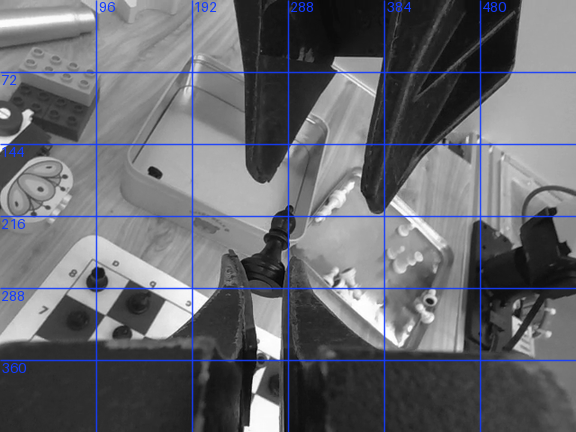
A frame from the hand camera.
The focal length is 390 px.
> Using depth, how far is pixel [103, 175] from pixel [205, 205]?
I'd say 11.7 cm.
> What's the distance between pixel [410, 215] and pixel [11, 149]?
Roughly 45.9 cm.
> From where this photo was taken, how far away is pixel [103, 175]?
Depth: 37.7 cm.
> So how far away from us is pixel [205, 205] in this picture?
34.7 cm.
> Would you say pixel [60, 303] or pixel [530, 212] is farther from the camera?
pixel [530, 212]
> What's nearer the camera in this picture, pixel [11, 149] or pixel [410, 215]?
Pixel [11, 149] is nearer.
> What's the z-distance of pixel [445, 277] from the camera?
51.5 cm from the camera.
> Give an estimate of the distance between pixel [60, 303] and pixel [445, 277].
About 44.3 cm.
